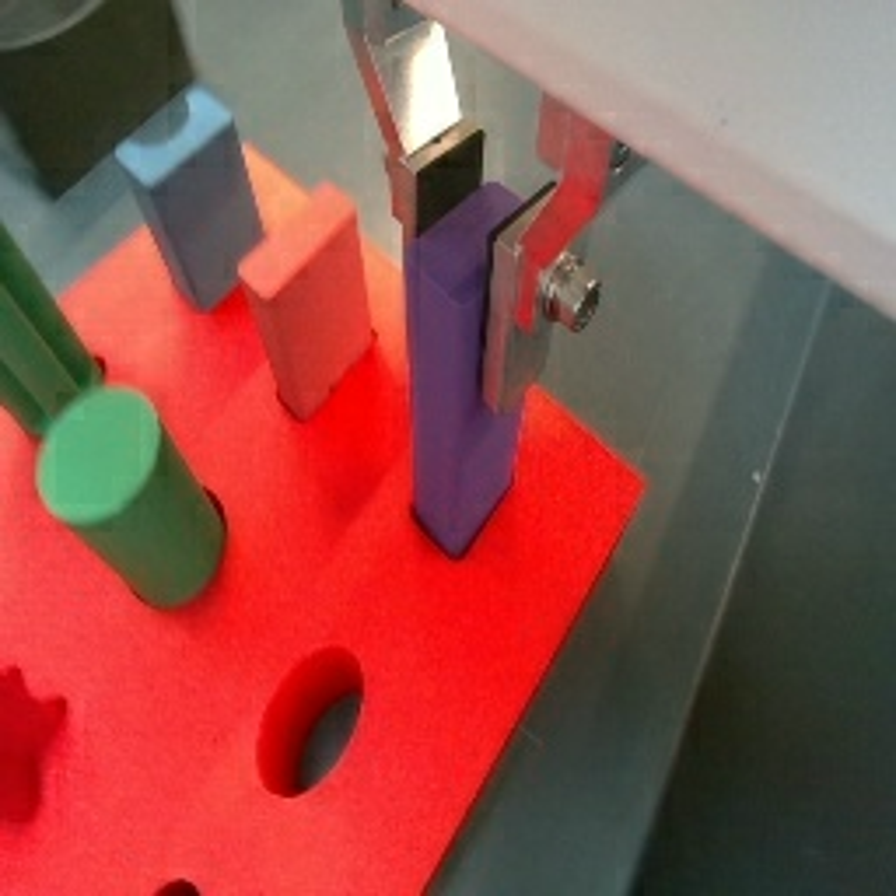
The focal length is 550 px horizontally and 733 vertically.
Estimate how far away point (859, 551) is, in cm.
18.0
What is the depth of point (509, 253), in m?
0.11
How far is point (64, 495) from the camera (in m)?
0.14
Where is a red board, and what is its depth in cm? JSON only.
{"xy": [155, 775], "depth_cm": 16.2}
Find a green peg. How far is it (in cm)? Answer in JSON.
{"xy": [110, 470], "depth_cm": 14.5}
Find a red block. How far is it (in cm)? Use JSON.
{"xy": [306, 292], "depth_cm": 17.9}
